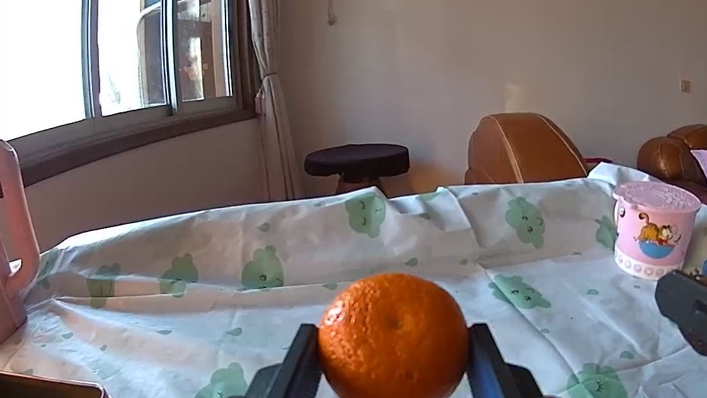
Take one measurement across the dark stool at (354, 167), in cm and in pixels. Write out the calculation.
Real span ≈ 57.2 cm
Edge pixels: (304, 167), (408, 169)
Span in pixels = sqrt((408 - 304)^2 + (169 - 167)^2) = 104 px
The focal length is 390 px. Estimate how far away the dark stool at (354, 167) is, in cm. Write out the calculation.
Distance = focal length * real span / span in pixels = 390 * 57.2 / 104 = 214.5 cm
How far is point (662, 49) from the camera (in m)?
1.927
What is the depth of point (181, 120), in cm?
155.0
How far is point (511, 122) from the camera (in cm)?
141.4
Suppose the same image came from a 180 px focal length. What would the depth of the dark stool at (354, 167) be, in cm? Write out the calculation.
Distance = focal length * real span / span in pixels = 180 * 57.2 / 104 = 99.0 cm
